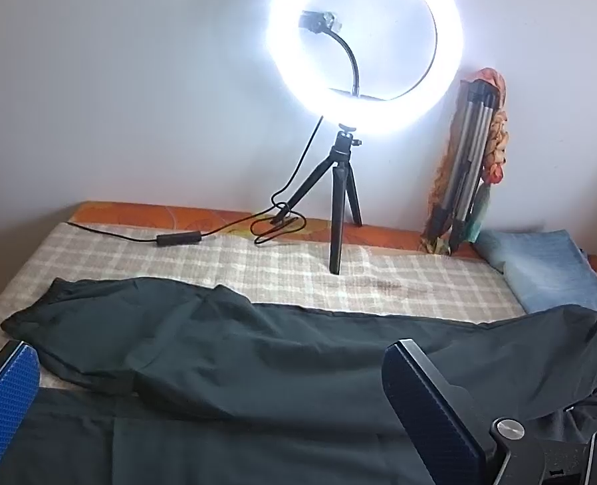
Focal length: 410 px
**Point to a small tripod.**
<338, 187>

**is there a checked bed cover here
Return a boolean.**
True

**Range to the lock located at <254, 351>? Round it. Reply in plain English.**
I'd need a view that shows the lock, and this one doesn't.

